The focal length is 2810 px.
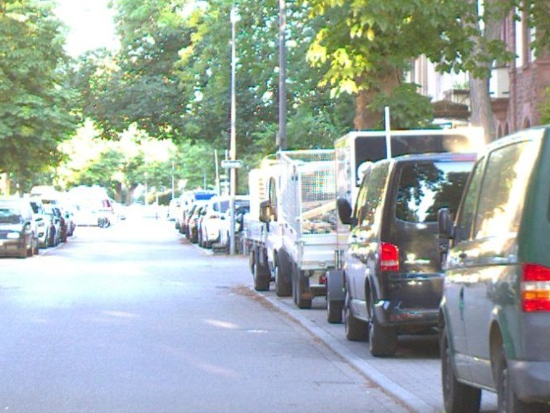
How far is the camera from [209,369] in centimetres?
2496

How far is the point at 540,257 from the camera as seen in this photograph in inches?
644

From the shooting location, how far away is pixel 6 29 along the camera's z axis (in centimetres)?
7792

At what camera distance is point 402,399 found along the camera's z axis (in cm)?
2176
